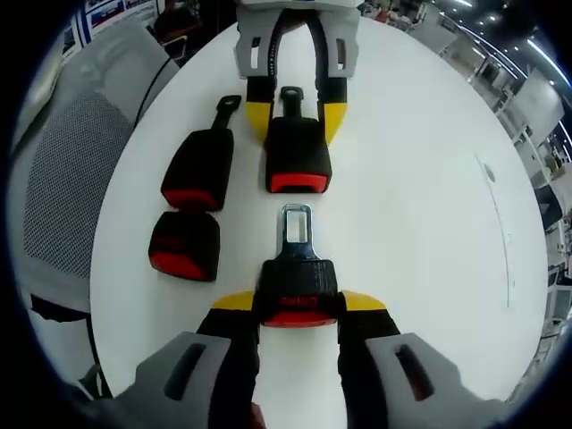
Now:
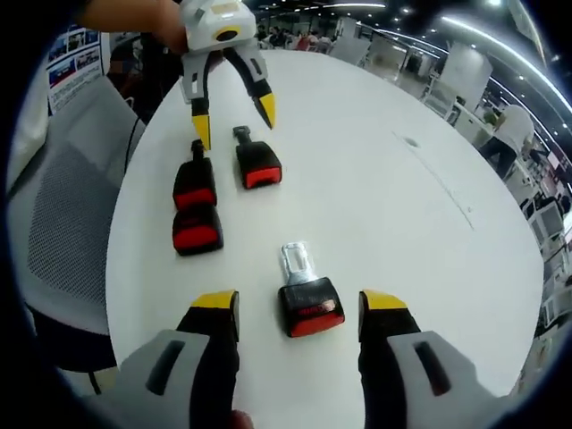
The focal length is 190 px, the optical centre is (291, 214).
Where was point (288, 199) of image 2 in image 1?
[327, 225]
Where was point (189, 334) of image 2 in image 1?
on the gripper
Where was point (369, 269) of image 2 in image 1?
hidden
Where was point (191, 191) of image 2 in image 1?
[186, 189]
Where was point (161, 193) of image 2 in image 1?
[162, 168]
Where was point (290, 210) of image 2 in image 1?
[326, 245]
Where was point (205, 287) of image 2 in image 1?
[184, 319]
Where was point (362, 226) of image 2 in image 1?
[409, 291]
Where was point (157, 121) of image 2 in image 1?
[193, 67]
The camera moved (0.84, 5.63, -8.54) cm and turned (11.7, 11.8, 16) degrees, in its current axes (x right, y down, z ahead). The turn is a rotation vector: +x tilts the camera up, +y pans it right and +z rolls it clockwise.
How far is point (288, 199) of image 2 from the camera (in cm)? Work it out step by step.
In image 1: (327, 225)
Lens distortion: small
Without the rotation = (327, 225) rotated by (-11.7, -11.8, -16) degrees = (295, 259)
Disparity in y = 259 - 199 = 60 px
Pixels from centre = 259 - 214 = 45 px
Depth = (focal length × move down - pixels from centre × move ahead) / disparity = (190 × 5.63 - 45 × (-8.54)) / 60 = (1069.7 - (-384.3)) / 60 = 1454 / 60 = 24.2 cm
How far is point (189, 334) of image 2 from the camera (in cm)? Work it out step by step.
In image 1: it moves with the camera, so can't triangulate
Depth by eye ≈ 5.9 cm
